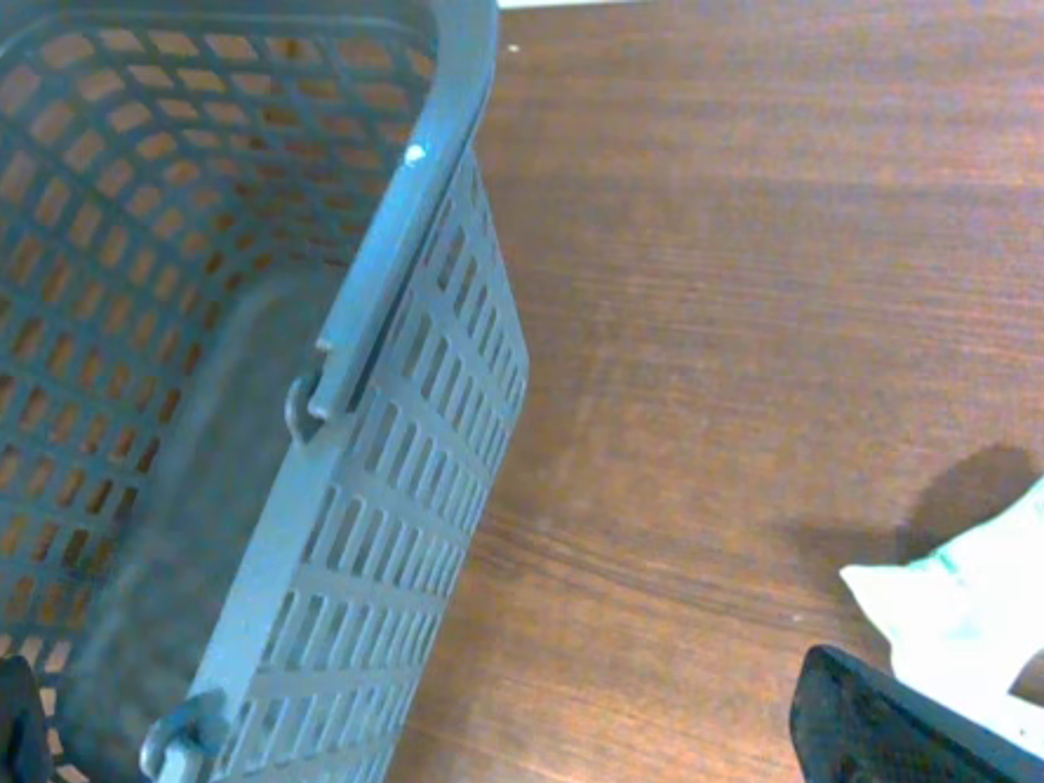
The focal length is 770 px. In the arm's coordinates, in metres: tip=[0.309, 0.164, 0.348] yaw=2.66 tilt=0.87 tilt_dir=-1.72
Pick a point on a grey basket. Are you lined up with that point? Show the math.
Grey basket: at (400, 236)
Spot straight below the gripper: (664, 705)
Gap right in the picture ≈ -0.035 m
Gap up in the picture ≈ 0.121 m
Picture right, in the arm's axes = (cos(yaw), sin(yaw)) = (cos(2.66), sin(2.66)) = (-0.886, 0.463)
Picture up, in the arm's axes = (-sin(yaw), cos(yaw)) = (-0.463, -0.886)
Move = gap right × picture right + gap up × picture up = -0.035 × (-0.886, 0.463) + 0.121 × (-0.463, -0.886) = (-0.025, -0.123) m
New position = tip + move = (0.309, 0.164) + (-0.025, -0.123) = (0.284, 0.041) m
Length of the move = √((-0.025)² + (-0.123)²) = 0.126 m
Lined up (within 0.02 m)? 0.126 ≥ 0.02, so no
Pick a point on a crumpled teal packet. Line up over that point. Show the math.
Crumpled teal packet: at (1009, 577)
Spot straight below the gripper: (664, 705)
Gap right in the picture ≈ 0.164 m
Gap up in the picture ≈ 0.056 m
Picture right, in the arm's axes = (cos(yaw), sin(yaw)) = (cos(2.66), sin(2.66)) = (-0.886, 0.463)
Picture up, in the arm's axes = (-sin(yaw), cos(yaw)) = (-0.463, -0.886)
Move = gap right × picture right + gap up × picture up = 0.164 × (-0.886, 0.463) + 0.056 × (-0.463, -0.886) = (-0.171, 0.026) m
New position = tip + move = (0.309, 0.164) + (-0.171, 0.026) = (0.138, 0.190) m
Length of the move = √((-0.171)² + 0.026²) = 0.173 m
Already lined up (within 0.02 m)? 0.173 ≥ 0.02, so no
